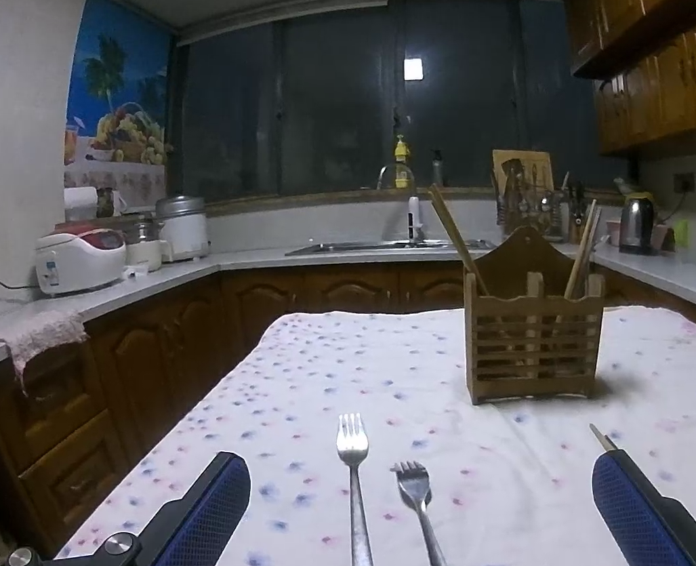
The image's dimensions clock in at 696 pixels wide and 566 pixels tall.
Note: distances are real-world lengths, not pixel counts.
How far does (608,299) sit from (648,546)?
1.391m

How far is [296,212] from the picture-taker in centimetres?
208.0

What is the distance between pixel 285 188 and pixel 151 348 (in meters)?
1.297

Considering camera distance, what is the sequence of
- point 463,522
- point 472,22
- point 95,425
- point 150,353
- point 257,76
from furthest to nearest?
point 257,76 → point 472,22 → point 150,353 → point 95,425 → point 463,522

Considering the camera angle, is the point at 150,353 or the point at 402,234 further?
the point at 402,234

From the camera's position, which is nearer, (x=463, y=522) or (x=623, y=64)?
(x=463, y=522)

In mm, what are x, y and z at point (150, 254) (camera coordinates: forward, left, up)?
(1542, 798, 132)

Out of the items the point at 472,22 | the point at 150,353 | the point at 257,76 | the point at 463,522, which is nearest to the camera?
the point at 463,522

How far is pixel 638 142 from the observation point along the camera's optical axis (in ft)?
4.409

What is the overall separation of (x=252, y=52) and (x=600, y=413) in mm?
2500

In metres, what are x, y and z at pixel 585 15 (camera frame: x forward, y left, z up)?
(1.439, -1.023, 1.326)

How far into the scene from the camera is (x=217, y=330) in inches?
61.86

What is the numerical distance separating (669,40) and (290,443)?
1658mm

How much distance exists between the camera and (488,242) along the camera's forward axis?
174.2 centimetres

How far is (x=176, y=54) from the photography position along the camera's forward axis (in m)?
2.179

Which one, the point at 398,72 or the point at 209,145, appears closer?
the point at 398,72

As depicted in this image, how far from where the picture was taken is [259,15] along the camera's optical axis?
81.24 inches

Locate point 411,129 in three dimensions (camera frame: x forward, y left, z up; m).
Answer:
(2.055, -0.300, 0.806)

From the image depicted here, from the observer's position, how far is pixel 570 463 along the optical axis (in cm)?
28.2

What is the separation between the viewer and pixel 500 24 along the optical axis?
1.877m

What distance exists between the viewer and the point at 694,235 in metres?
1.059

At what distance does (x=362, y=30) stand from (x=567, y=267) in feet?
7.006

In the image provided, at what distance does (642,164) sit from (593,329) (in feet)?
6.631
